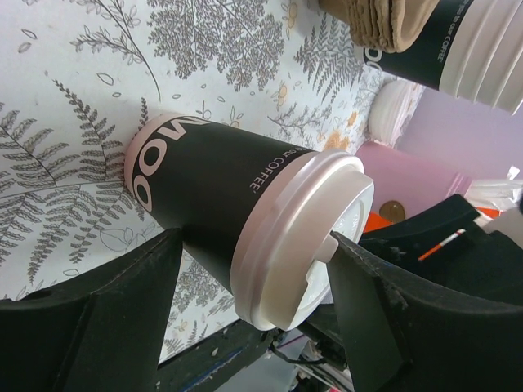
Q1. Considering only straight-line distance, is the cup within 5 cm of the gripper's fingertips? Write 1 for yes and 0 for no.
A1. 1

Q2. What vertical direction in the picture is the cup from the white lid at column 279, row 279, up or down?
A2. up

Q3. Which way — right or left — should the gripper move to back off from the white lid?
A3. left

